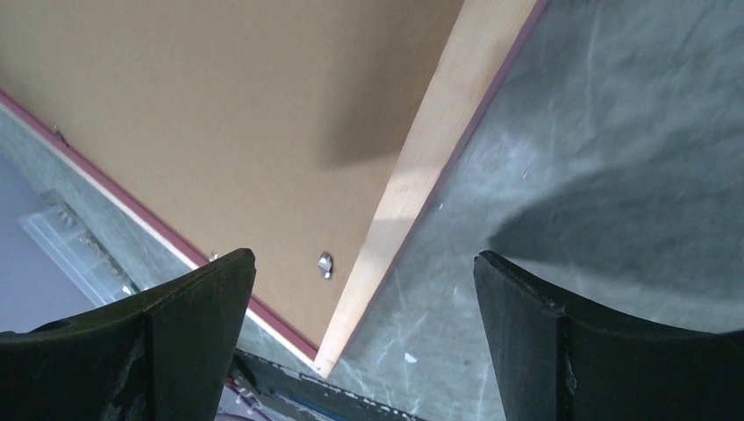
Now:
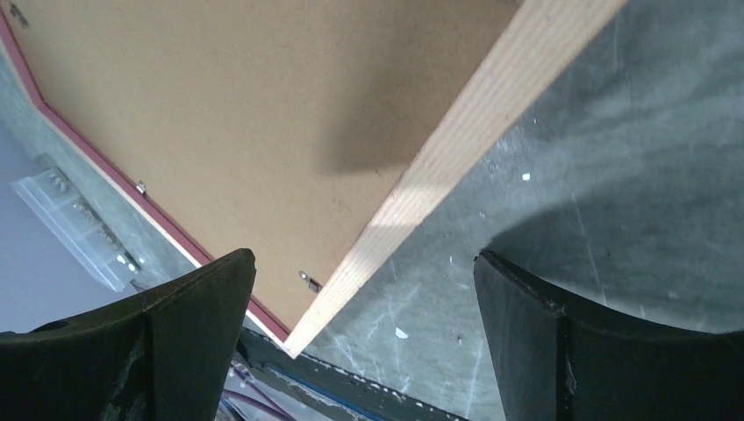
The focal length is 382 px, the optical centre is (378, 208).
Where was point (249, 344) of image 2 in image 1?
[257, 371]
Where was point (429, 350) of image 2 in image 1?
[437, 373]
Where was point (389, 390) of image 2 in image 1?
[399, 412]
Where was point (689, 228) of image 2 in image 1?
[660, 264]
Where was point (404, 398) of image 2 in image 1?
[414, 419]
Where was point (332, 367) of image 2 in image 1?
[342, 391]
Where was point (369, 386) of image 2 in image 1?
[379, 409]
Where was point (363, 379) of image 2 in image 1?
[373, 402]
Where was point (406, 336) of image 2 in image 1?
[415, 360]
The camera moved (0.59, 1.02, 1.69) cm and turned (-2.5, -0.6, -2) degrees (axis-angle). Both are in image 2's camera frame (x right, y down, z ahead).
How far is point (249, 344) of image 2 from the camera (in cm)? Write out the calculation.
Match in image 1: (257, 371)
Lens distortion: small
Without the rotation = (257, 371) rotated by (2.5, 0.6, 2) degrees = (258, 347)
Shift in x = 258 - 249 = 9 px, too small to triangulate
Depth ≈ 46.4 cm
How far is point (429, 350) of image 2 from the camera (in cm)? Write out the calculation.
Match in image 1: (437, 373)
Lens distortion: small
Without the rotation = (437, 373) rotated by (2.5, 0.6, 2) degrees = (435, 356)
Shift in x = 435 - 429 = 6 px, too small to triangulate
Depth ≈ 21.8 cm
